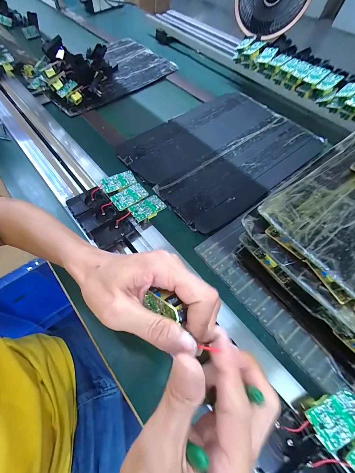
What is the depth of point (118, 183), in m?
0.417
